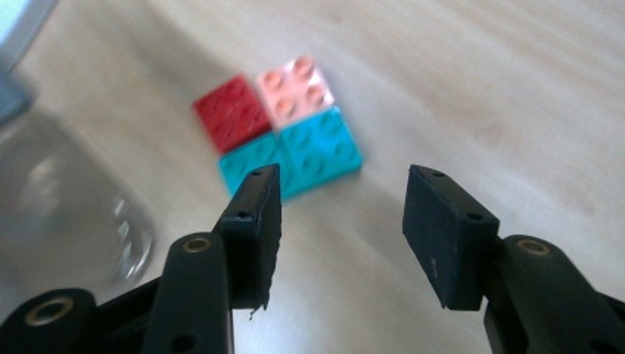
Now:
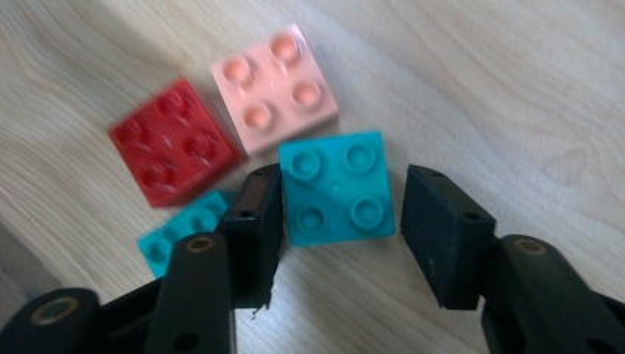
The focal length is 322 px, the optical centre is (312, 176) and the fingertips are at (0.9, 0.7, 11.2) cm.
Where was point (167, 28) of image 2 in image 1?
[228, 49]
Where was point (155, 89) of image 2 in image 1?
[222, 81]
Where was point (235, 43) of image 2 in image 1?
[273, 60]
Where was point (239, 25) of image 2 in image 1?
[276, 49]
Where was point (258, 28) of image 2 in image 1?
[288, 51]
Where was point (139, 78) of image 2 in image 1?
[208, 79]
